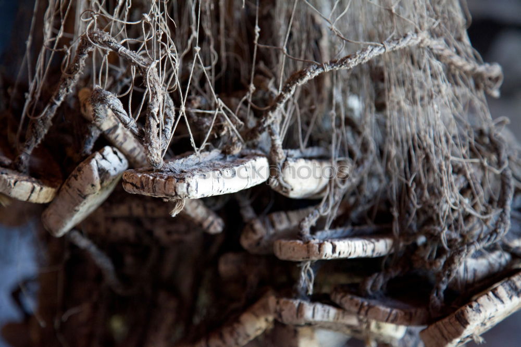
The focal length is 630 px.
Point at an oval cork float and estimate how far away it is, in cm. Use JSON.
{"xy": [333, 248], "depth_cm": 46.1}
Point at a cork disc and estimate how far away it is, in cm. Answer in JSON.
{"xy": [199, 176], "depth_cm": 40.4}
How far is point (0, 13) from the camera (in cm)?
59.1
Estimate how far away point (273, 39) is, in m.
0.56
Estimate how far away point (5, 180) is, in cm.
44.6
